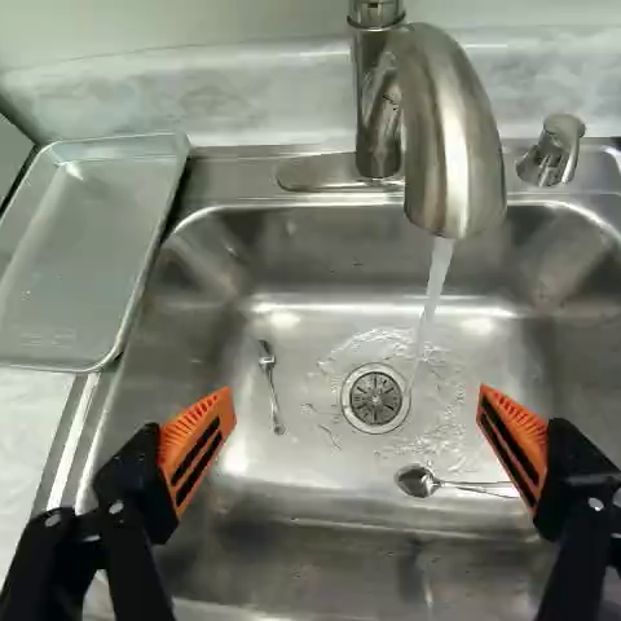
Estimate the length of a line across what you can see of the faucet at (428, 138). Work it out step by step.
Real size ≈ 11.0 cm
Endpoints: (422, 24), (433, 233)
Size in the image = √((433 - 422)² + (233 - 24)²) = 209 px
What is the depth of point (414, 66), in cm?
14.5
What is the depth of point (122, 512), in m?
0.10
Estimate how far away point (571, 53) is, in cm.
30.8
